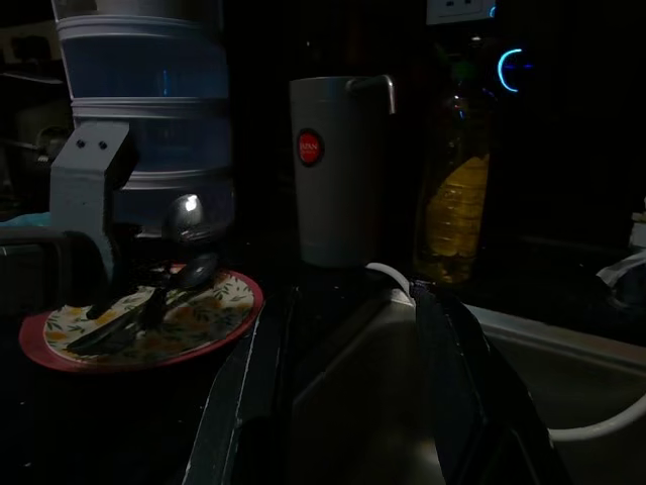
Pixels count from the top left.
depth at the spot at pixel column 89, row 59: 598mm
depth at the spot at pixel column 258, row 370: 74mm
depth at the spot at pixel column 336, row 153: 486mm
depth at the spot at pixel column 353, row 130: 478mm
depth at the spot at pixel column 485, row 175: 465mm
